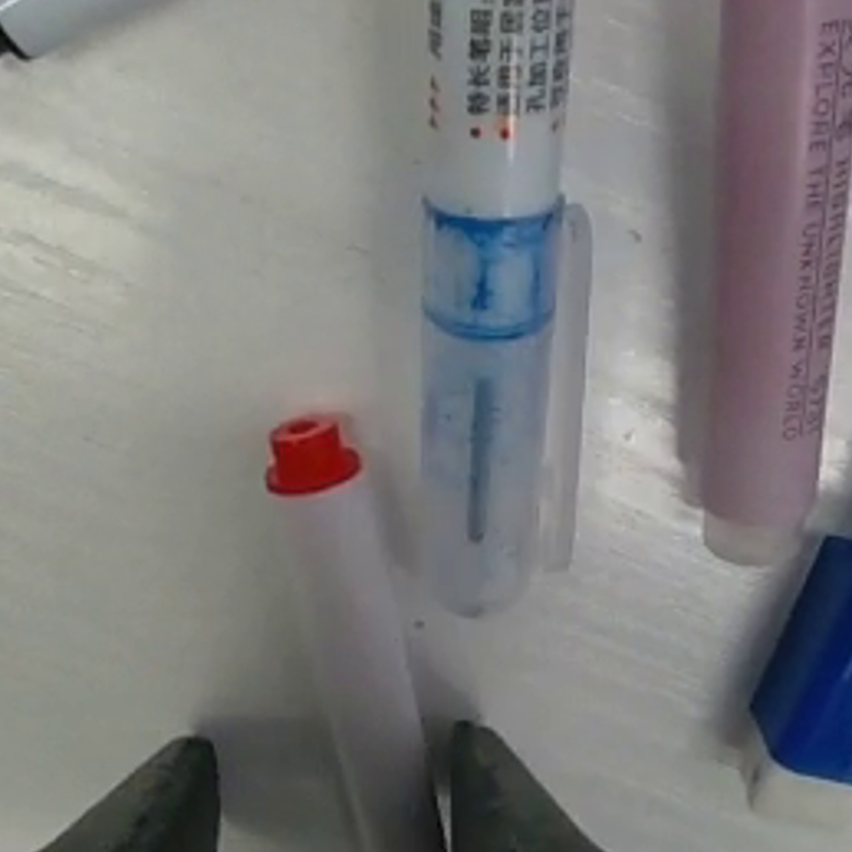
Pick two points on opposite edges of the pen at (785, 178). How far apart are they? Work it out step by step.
Real size: about 1.1 cm
Edge pixels: (723, 176), (851, 182)
Apparent size = sqrt((851 - 723)^2 + (182 - 176)^2) = 128 px
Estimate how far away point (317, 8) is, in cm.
11.1
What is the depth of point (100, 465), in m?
0.132
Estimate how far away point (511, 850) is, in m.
0.106
